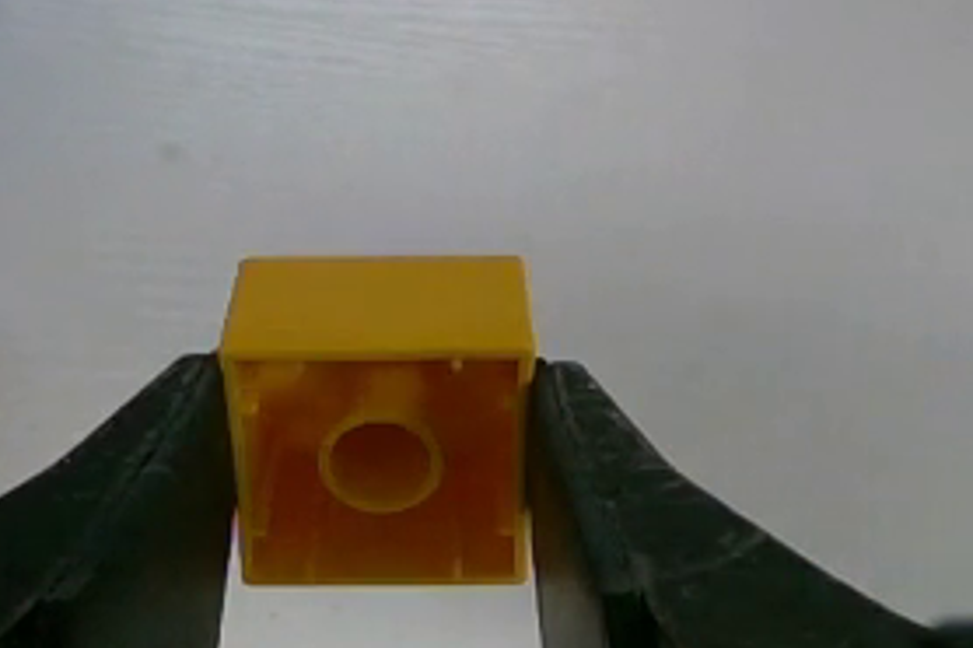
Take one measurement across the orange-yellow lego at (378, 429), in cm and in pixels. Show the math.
True size ≈ 3.5 cm
Endpoints: (378, 260), (378, 583)
Apparent size = 583 - 260 = 323 px
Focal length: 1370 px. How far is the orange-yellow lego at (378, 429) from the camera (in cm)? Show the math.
Depth = focal length × true size / apparent size = 1370 × 3.5 / 323 = 14.8 cm
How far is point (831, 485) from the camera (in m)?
0.42
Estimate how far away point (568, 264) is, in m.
0.38
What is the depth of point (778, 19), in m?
0.40
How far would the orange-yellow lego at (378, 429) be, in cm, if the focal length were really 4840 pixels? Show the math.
Depth = focal length × true size / apparent size = 4840 × 3.5 / 323 = 52.4 cm
